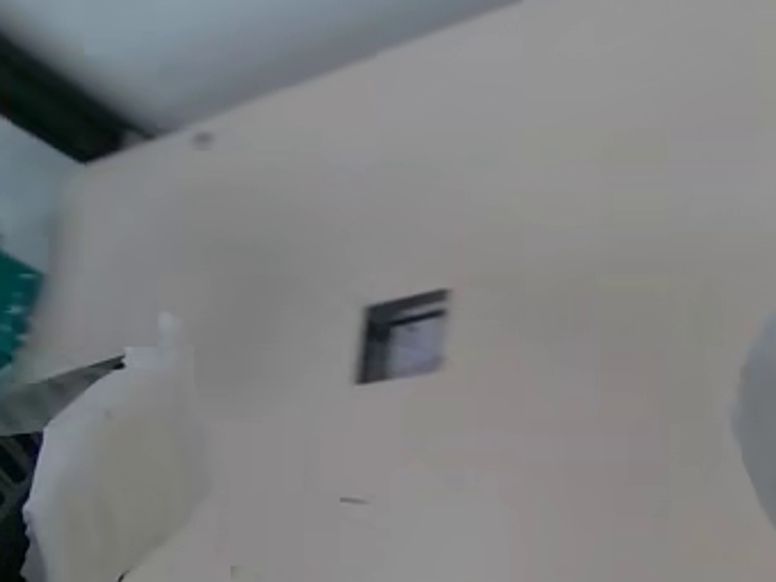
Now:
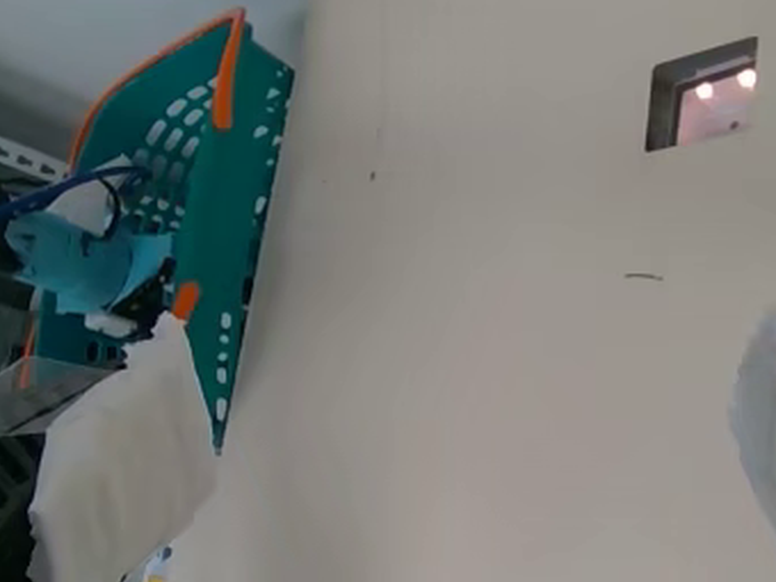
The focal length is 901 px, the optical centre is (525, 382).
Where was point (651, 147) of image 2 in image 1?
[361, 380]
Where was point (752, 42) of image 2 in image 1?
[447, 292]
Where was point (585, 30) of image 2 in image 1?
[310, 268]
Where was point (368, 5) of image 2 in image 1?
[117, 224]
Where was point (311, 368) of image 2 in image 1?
out of view
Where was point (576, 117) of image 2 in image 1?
[300, 347]
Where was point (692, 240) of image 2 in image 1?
[396, 467]
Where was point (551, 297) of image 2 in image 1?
[273, 517]
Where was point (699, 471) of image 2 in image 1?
out of view
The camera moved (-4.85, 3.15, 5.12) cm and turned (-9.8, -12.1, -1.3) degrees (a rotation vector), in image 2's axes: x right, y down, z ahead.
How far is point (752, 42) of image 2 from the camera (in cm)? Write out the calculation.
In image 1: (447, 292)
Lens distortion: small
Corrected for the turn = (447, 292) rotated by (9.8, 12.1, 1.3) degrees = (643, 131)
Disparity in x = 643 - 752 = -109 px
Pixels from centre = 643 - 525 = 118 px
Depth = (focal length * move right - pixels from centre * move ahead) / disparity = (901 * (-4.85) - 118 * 5.12) / (-109) = (-4369.85 - 604.16) / (-109) = -4974.01 / (-109) = 45.6 cm
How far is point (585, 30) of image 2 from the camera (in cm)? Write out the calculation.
In image 1: (310, 268)
Lens distortion: small
Corrected for the turn = (310, 268) rotated by (9.8, 12.1, 1.3) degrees = (505, 108)
Disparity in x = 505 - 585 = -80 px
Pixels from centre = 505 - 525 = -20 px
Depth = (focal length * move right - pixels from centre * move ahead) / disparity = (901 * (-4.85) - (-20) * 5.12) / (-80) = (-4369.85 - (-102.4)) / (-80) = -4267.45 / (-80) = 53.3 cm
